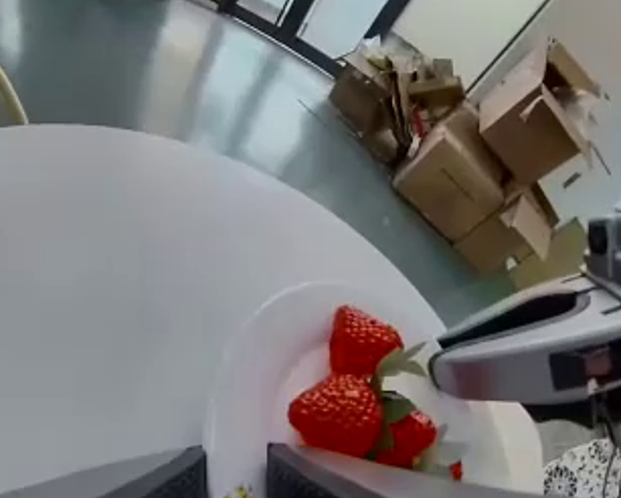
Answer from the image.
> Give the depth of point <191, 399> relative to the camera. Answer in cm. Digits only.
10.8
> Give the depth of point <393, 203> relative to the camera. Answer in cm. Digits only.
201.9
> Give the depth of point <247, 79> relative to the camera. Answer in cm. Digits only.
212.0
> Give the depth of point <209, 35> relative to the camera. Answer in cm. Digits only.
234.8
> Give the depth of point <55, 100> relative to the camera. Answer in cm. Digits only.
111.8
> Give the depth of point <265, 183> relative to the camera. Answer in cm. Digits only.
22.3
